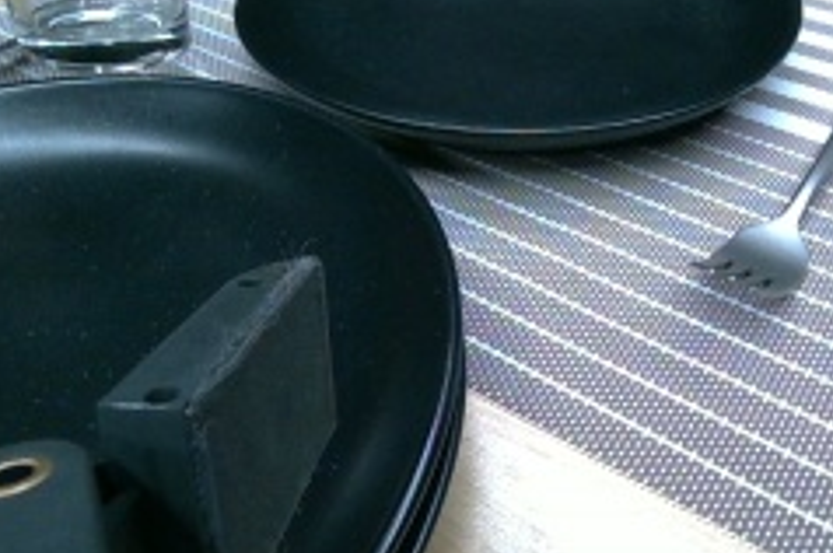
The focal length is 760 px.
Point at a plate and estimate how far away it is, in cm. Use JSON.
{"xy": [509, 22], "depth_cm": 30.9}
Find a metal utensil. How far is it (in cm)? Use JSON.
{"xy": [761, 257], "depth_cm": 21.7}
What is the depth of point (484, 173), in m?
0.25
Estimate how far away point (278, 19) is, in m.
0.29
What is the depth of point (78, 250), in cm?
19.8
